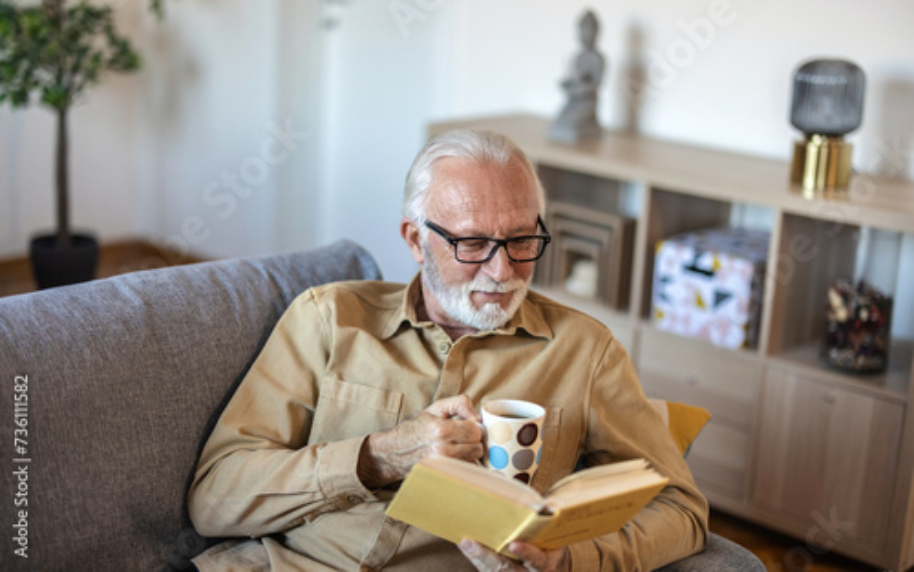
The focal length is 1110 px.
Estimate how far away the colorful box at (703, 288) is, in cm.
270.7
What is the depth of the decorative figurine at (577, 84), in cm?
301.8
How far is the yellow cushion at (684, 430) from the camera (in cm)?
181.2
